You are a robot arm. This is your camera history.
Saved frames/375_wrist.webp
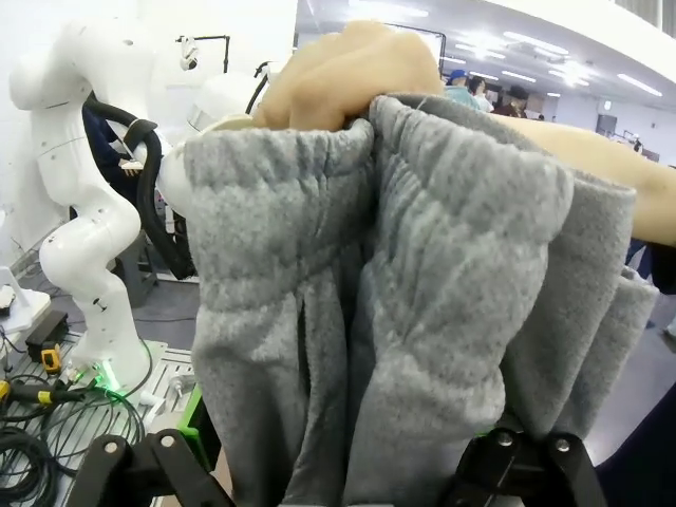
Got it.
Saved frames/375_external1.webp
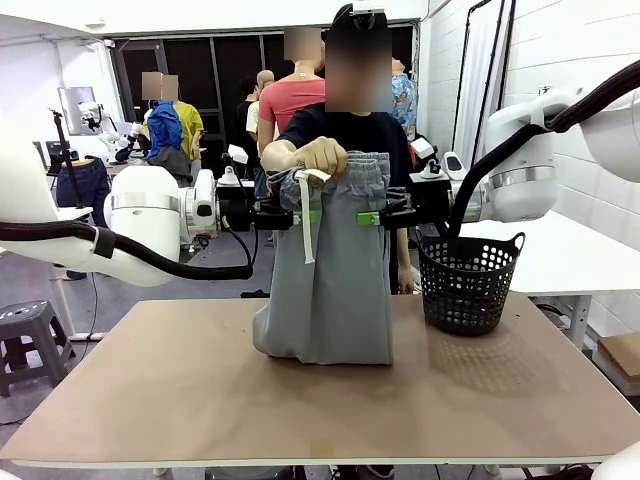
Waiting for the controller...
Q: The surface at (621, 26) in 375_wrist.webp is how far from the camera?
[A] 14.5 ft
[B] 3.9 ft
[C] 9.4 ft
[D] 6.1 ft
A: [C]
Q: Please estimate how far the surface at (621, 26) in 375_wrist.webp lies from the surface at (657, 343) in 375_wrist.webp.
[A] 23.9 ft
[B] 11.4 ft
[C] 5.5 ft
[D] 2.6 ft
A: [B]
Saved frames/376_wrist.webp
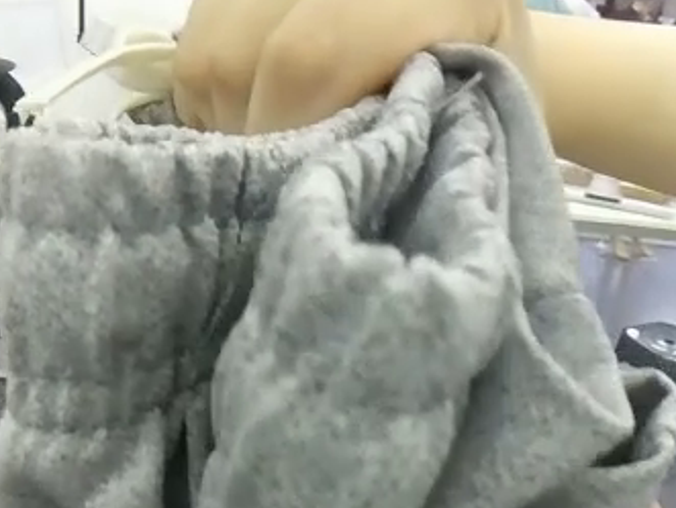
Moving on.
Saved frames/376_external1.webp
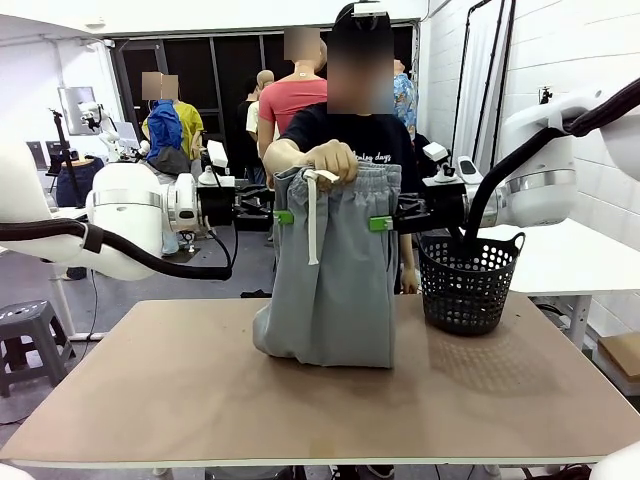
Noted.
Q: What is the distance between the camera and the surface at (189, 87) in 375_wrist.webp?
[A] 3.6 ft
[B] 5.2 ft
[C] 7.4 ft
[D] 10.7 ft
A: [C]
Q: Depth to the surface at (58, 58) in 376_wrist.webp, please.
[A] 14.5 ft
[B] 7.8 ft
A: [B]
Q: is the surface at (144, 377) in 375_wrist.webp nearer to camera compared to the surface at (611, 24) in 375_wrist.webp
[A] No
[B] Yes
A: [B]
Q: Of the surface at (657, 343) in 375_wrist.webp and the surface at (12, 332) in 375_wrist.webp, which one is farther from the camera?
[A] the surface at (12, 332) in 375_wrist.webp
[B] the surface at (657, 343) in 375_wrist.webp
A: [B]
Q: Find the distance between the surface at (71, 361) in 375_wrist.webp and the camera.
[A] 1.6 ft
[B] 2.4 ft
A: [B]
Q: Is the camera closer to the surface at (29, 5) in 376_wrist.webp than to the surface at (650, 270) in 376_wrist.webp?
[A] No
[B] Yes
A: [B]
